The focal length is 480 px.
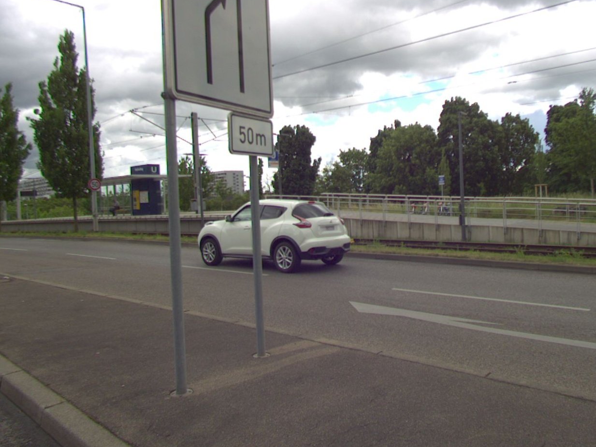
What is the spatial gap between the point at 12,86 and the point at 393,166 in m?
29.4

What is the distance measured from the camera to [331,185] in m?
44.4

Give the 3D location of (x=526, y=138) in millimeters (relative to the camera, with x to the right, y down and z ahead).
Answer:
(22144, -7937, 44677)

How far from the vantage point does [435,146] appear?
1753 inches

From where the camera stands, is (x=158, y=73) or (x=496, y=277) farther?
(x=496, y=277)

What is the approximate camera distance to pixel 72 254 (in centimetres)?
1651

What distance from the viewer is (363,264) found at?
10707 mm

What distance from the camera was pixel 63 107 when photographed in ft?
86.3

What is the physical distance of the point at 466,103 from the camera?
4539cm

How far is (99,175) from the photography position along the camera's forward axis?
27.6 m

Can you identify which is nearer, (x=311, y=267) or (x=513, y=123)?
(x=311, y=267)

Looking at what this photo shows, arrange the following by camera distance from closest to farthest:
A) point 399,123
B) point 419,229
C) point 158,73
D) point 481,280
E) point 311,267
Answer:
point 158,73, point 481,280, point 311,267, point 419,229, point 399,123

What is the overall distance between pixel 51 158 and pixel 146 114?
18.9 ft

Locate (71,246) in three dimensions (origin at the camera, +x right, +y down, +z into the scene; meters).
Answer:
(-9.01, 0.87, 20.34)

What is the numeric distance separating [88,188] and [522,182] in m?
36.5

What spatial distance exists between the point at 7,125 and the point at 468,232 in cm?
3123

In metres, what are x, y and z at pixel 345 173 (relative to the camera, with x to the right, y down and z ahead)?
(4.34, -4.38, 42.81)

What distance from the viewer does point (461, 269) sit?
9.97 metres

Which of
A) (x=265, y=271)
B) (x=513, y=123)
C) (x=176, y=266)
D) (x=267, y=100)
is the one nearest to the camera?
(x=267, y=100)

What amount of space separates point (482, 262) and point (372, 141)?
4131 cm

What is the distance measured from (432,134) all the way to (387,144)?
4.37 m

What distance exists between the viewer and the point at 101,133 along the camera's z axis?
28.0 meters

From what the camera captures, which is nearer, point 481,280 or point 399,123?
point 481,280
